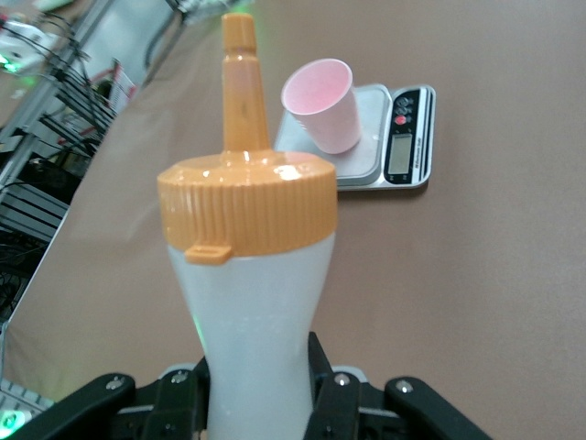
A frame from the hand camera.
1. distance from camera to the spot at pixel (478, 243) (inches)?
around 13.5 inches
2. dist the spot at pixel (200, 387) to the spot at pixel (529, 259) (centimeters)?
around 31.6 centimeters
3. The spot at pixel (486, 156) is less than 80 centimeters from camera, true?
yep
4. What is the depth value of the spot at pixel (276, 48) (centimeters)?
around 64.9 centimeters
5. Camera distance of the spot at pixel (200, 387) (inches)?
around 4.7 inches
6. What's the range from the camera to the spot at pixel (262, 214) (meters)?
around 0.079 meters
